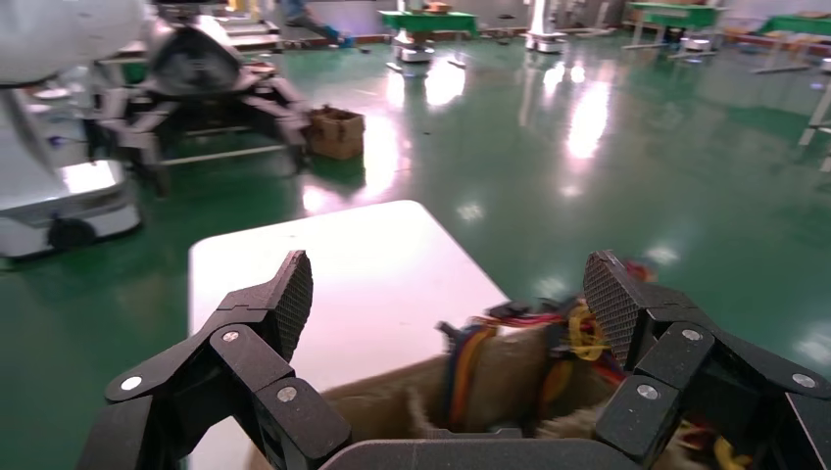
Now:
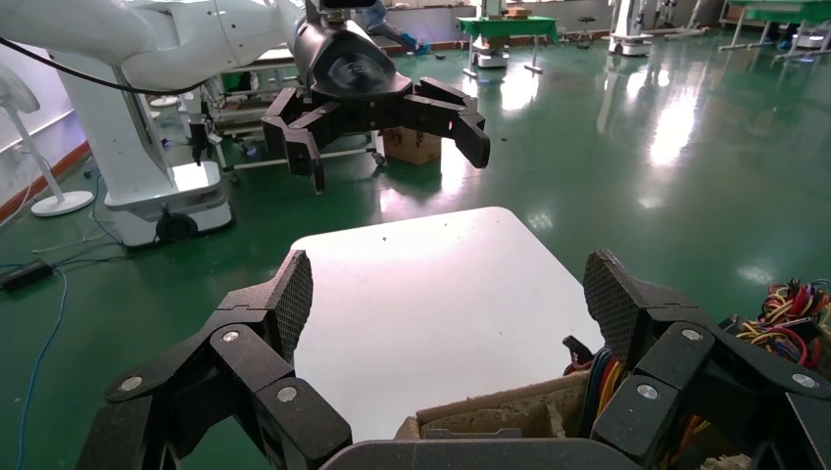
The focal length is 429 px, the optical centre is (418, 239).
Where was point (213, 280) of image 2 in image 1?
[120, 289]
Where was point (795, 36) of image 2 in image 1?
[684, 39]
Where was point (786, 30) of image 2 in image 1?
[677, 33]
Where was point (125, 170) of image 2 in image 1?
[2, 171]
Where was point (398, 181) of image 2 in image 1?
[321, 177]
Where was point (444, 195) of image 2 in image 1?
[368, 190]
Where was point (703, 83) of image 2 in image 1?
[611, 80]
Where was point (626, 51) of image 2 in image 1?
[542, 48]
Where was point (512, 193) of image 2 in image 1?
[437, 186]
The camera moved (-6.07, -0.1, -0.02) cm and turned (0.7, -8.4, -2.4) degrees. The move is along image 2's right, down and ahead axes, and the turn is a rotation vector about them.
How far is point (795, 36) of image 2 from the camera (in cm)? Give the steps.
In image 1: (684, 39)
Lens distortion: small
With the camera's turn undone = (684, 39) rotated by (-0.7, 8.4, 2.4) degrees = (788, 37)
Disparity in x = 788 - 795 = -7 px, too small to triangulate
Depth ≈ 585.4 cm
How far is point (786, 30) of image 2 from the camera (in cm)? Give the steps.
In image 1: (677, 33)
Lens distortion: small
With the camera's turn undone = (677, 33) rotated by (-0.7, 8.4, 2.4) degrees = (780, 31)
Disparity in x = 780 - 786 = -6 px, too small to triangulate
Depth ≈ 609.5 cm
